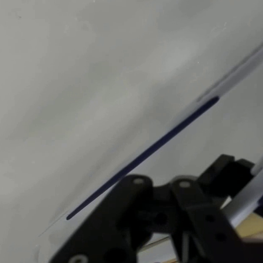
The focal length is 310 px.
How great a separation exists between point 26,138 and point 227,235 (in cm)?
40.3

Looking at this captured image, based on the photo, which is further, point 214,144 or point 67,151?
point 67,151

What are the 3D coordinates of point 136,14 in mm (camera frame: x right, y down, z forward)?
(6, -116, 309)

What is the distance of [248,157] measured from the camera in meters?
0.266

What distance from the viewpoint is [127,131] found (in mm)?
412

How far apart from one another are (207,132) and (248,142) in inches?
1.91

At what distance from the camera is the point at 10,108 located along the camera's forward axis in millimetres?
408

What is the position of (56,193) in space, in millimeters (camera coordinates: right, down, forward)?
(-109, 92, 472)

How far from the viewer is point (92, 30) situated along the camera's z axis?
1.063 feet

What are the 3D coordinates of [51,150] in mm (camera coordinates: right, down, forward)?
(-115, 27, 467)

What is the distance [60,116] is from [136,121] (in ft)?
0.326

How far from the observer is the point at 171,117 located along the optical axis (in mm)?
370

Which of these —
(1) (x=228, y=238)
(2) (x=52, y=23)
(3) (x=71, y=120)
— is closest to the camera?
(1) (x=228, y=238)

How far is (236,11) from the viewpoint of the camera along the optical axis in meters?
0.298

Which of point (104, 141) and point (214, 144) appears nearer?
point (214, 144)

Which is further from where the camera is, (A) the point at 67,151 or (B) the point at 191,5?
(A) the point at 67,151

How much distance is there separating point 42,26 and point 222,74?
19.0 centimetres

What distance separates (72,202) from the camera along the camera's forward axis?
43.9cm

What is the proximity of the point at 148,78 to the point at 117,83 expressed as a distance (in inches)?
1.47

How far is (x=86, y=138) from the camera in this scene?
0.442m

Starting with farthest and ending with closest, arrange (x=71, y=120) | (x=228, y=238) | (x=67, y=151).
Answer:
(x=67, y=151) > (x=71, y=120) > (x=228, y=238)

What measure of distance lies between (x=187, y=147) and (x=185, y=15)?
0.437 feet

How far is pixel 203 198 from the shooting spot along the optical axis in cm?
11.2
